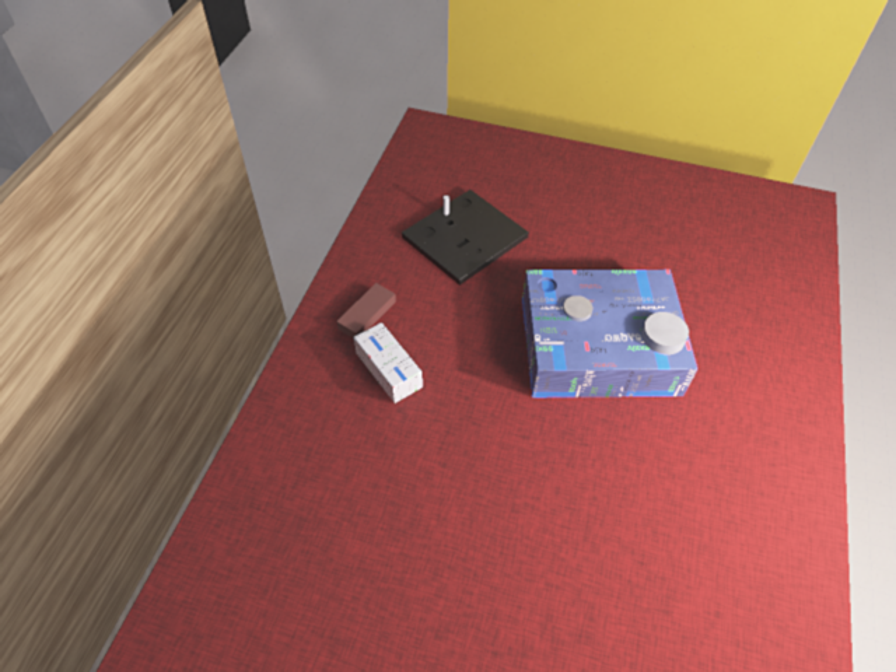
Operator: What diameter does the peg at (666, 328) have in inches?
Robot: about 2 inches
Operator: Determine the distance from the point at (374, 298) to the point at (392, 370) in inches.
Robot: about 5 inches
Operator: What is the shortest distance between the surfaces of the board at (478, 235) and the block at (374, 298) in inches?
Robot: about 3 inches
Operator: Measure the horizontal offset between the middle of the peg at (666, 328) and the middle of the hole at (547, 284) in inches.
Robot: about 6 inches
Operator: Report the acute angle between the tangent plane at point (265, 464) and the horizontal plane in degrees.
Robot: about 0°
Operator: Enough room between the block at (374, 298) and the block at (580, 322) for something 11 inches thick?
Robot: no
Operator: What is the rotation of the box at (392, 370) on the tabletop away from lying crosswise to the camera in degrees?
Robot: about 55°
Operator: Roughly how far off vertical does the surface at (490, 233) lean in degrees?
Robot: about 90°
